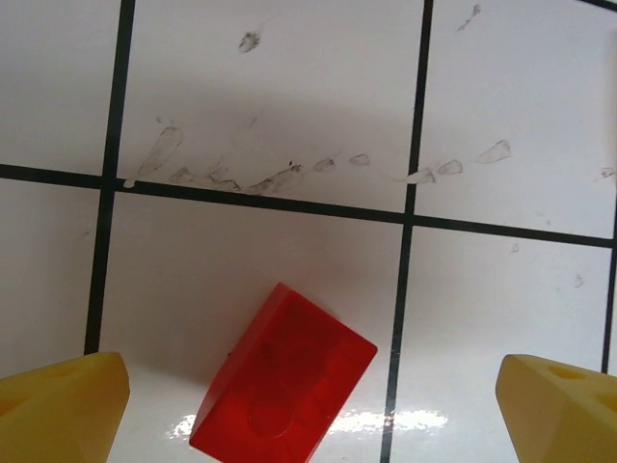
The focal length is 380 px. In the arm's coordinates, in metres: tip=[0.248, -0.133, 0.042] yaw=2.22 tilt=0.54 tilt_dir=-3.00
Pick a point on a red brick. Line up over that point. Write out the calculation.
Red brick: at (284, 386)
Going straight down, the gripper lands at: (299, 357)
Offset right in the image ≈ -0.005 m
Offset up in the image ≈ -0.008 m
Image right, in the arm's axes = (cos(yaw), sin(yaw)) = (cos(2.22), sin(2.22)) = (-0.605, 0.797)
Image up, in the arm's axes = (-sin(yaw), cos(yaw)) = (-0.797, -0.605)
Move = offset right × image right + offset up × image up = -0.005 × (-0.605, 0.797) + (-0.008) × (-0.797, -0.605) = (0.009, 0.001) m
Target = tip + move = (0.248, -0.133) + (0.009, 0.001) = (0.257, -0.132) m
Length of the move = √(0.009² + 0.001²) = 0.009 m
Lined up already (within 0.02 m)? 0.009 < 0.02, so yes
